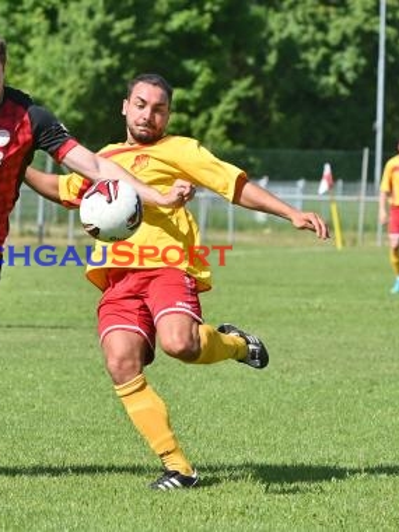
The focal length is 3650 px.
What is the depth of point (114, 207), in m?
15.664
